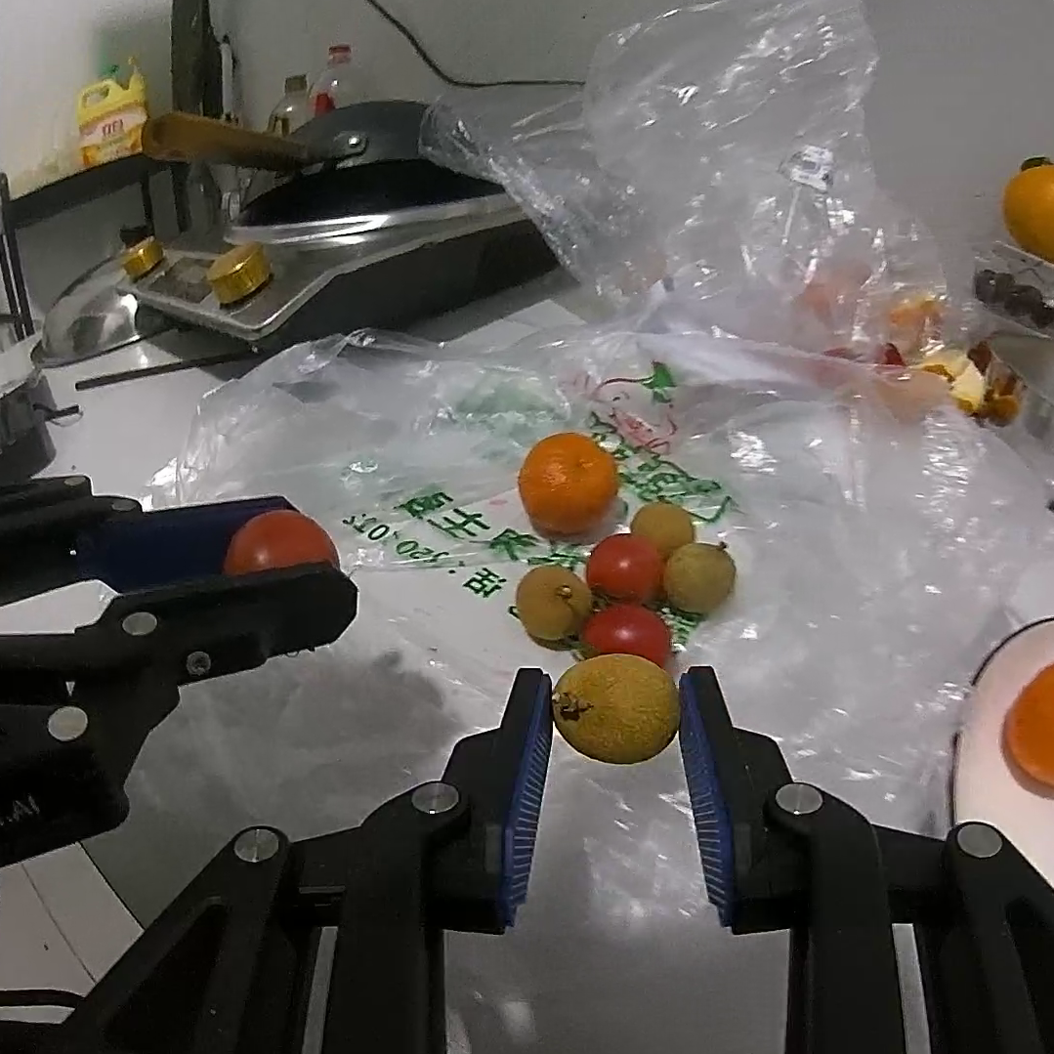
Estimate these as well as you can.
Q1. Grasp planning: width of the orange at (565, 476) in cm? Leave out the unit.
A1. 3.9

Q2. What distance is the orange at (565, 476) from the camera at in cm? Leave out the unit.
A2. 22.9

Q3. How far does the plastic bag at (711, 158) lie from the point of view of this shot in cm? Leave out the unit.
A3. 30.4

